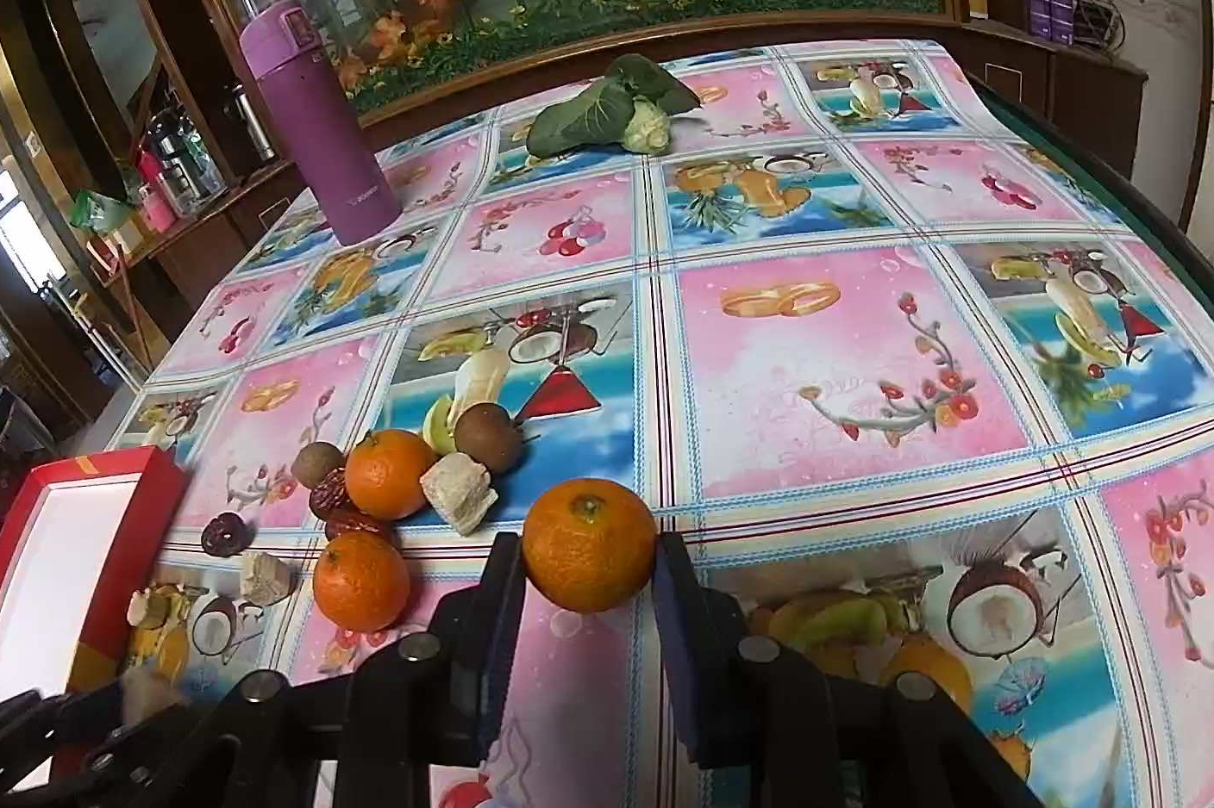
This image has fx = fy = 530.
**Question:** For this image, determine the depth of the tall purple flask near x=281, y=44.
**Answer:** About 27.4 centimeters from the camera.

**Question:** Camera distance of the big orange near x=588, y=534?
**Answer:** Looks like 11.0 centimeters.

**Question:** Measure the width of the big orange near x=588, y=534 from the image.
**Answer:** Looks like 2.9 centimeters.

